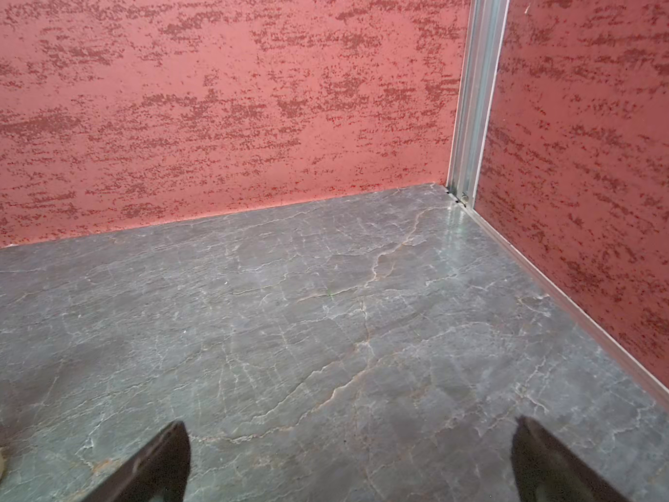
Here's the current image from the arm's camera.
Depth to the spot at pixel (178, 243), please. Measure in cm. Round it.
Around 40 centimeters.
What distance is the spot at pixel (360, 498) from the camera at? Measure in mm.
It's 182 millimeters away.
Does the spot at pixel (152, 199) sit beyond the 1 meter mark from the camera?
No.
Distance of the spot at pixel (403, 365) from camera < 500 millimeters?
Yes.
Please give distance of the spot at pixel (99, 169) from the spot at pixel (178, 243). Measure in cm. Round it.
Straight line: 14 centimeters.
